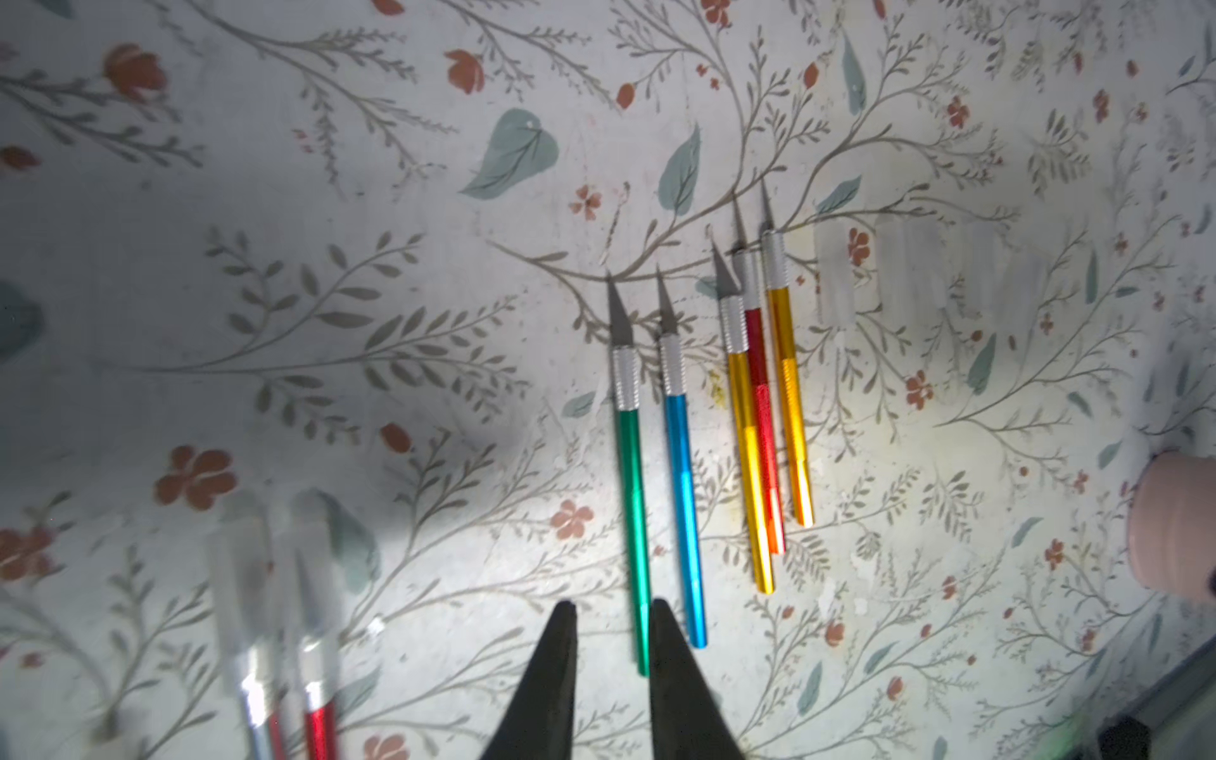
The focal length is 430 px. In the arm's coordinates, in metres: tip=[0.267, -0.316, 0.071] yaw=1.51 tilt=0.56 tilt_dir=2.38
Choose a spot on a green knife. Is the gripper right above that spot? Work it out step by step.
Green knife: at (631, 501)
Where the gripper would land: (549, 534)
Error right in the picture ≈ 0.028 m
Error up in the picture ≈ 0.008 m
Picture right, in the arm's axes = (cos(yaw), sin(yaw)) = (cos(1.51), sin(1.51)) = (0.061, 0.998)
Picture up, in the arm's axes = (-sin(yaw), cos(yaw)) = (-0.998, 0.061)
Move = error right · picture right + error up · picture up = 0.028 · (0.061, 0.998) + 0.008 · (-0.998, 0.061) = (-0.006, 0.028) m
New position = tip + move = (0.267, -0.316) + (-0.006, 0.028) = (0.261, -0.288) m
Length of the move = √((-0.006)² + 0.028²) = 0.029 m
Lined up (within 0.02 m)? 0.029 ≥ 0.02, so no
